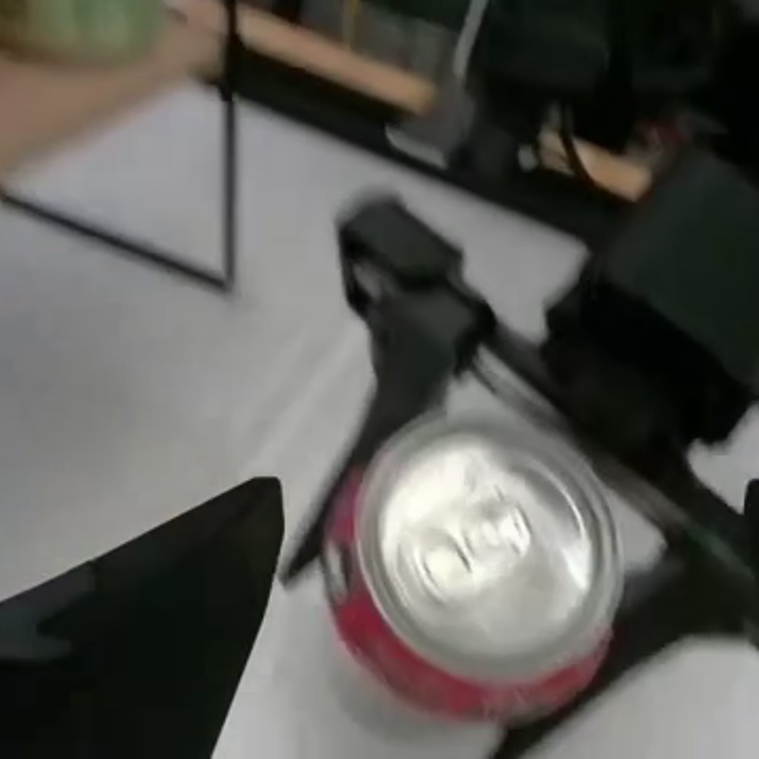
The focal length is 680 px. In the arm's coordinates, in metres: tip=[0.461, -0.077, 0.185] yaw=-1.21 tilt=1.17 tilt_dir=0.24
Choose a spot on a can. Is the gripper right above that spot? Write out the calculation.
Can: at (471, 551)
Going straight down, the gripper lands at: (453, 601)
Offset right in the image ≈ 0.004 m
Offset up in the image ≈ 0.010 m
Image right, in the arm's axes = (cos(yaw), sin(yaw)) = (cos(-1.21), sin(-1.21)) = (0.353, -0.936)
Image up, in the arm's axes = (-sin(yaw), cos(yaw)) = (0.936, 0.353)
Move = offset right × image right + offset up × image up = 0.004 × (0.353, -0.936) + 0.010 × (0.936, 0.353) = (0.011, 0.000) m
Goal = tip + move = (0.461, -0.077) + (0.011, 0.000) = (0.472, -0.077) m
Length of the move = √(0.011² + 0.000²) = 0.011 m
Lined up (within 0.02 m)? 0.011 < 0.02, so yes
